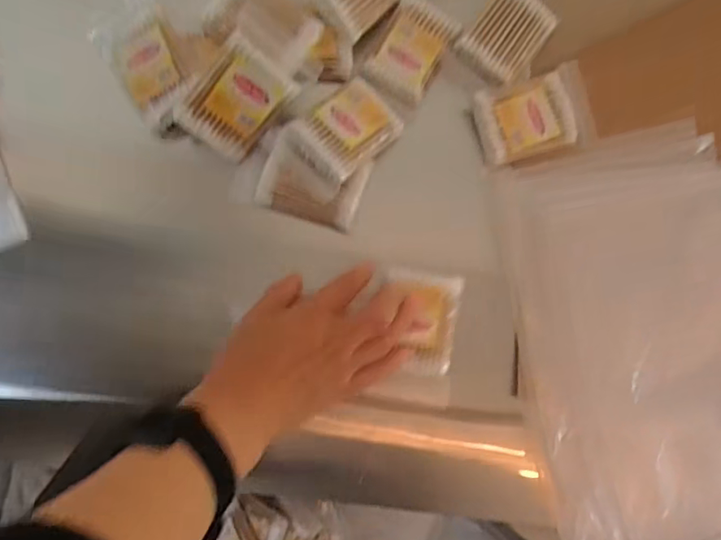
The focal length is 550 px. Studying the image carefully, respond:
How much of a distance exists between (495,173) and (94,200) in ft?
1.41

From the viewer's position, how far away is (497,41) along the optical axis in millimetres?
429

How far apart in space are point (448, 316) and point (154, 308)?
1.332ft

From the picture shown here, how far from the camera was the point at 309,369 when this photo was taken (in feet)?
1.15

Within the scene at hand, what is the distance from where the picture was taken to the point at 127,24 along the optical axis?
40.2 centimetres

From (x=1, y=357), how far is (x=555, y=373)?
1.591 ft

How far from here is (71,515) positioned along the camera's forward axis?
0.714 feet

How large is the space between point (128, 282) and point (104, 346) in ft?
0.25

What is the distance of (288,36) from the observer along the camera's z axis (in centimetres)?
40.0

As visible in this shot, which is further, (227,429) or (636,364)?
(636,364)

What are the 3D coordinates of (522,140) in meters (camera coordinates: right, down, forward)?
(0.125, -0.100, 0.420)

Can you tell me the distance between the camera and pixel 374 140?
408 millimetres

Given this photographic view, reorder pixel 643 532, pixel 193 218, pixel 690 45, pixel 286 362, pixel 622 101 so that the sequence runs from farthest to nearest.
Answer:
pixel 193 218, pixel 622 101, pixel 690 45, pixel 643 532, pixel 286 362

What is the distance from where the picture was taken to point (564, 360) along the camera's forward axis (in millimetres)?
407

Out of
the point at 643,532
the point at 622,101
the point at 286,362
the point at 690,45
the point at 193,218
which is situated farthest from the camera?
the point at 193,218

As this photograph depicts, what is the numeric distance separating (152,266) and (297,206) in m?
0.33

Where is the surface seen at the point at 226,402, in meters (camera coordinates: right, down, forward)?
(-0.073, 0.073, 0.304)

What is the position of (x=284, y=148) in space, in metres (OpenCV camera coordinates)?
(-0.054, -0.088, 0.400)

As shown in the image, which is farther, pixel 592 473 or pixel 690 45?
pixel 690 45

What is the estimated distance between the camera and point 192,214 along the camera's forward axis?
0.69 meters

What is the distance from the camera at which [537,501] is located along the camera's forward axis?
40.4cm

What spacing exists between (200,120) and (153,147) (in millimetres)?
293
